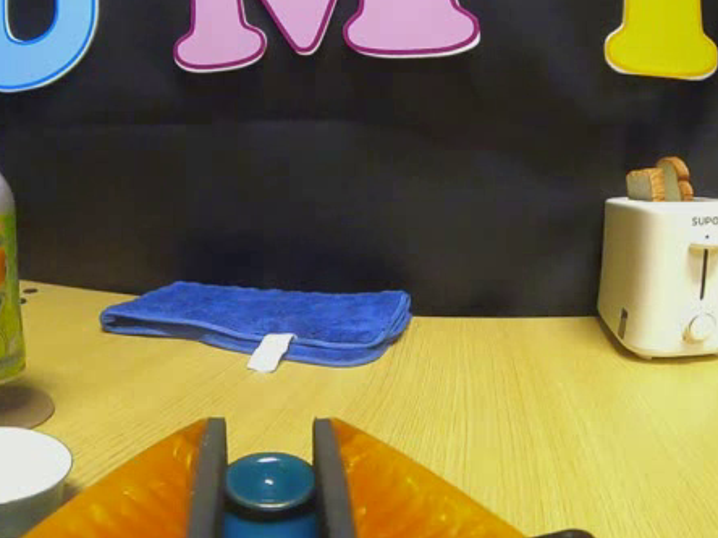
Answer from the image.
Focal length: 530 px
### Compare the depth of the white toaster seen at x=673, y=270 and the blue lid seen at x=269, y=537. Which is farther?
The white toaster, I'd say.

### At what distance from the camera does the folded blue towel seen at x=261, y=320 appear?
Looks like 0.610 m.

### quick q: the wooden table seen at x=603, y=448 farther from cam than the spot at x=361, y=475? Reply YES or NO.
YES.

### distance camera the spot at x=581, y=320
Close to 0.602 m.

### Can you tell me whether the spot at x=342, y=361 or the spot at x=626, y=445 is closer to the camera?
The spot at x=626, y=445 is closer.

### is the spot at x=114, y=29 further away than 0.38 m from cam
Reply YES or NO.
YES.

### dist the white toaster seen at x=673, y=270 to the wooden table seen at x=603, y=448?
Approximately 0.195 m.

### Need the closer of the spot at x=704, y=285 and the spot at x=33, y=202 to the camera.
That's the spot at x=704, y=285.

